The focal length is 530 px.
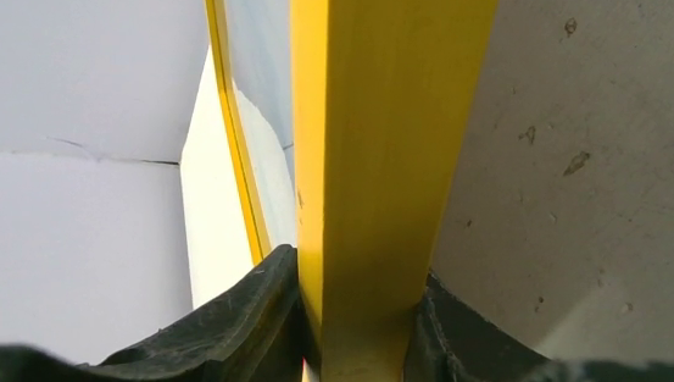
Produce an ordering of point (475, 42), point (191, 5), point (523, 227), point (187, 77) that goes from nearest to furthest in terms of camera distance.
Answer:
point (475, 42), point (523, 227), point (191, 5), point (187, 77)

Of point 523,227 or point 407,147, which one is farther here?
point 523,227

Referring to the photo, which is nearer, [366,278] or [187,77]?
[366,278]

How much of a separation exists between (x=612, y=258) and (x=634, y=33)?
6.4 cm

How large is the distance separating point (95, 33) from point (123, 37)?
0.034 m

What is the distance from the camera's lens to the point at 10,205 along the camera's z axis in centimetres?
78.8

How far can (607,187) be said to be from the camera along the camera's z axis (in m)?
0.149

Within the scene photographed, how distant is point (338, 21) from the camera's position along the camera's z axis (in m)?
0.057

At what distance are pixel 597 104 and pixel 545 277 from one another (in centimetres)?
5.7

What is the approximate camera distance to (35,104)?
78.4cm

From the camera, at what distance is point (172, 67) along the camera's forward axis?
0.789m

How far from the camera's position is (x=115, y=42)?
0.737 metres

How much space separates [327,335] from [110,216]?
2.668ft

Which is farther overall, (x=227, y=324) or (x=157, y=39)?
(x=157, y=39)

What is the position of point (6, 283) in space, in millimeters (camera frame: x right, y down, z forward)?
(-433, 122, 714)

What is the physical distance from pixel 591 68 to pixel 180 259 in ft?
2.468

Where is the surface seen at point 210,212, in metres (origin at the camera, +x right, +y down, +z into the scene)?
(-0.158, 0.028, 0.675)

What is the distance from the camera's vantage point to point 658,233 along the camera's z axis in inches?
5.27

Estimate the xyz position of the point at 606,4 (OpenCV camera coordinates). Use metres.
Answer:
(0.081, -0.056, 0.153)

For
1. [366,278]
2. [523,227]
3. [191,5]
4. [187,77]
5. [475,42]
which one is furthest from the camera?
[187,77]

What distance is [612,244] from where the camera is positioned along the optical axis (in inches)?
5.78

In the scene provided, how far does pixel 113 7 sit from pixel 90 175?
29.2 centimetres

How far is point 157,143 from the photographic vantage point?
894mm
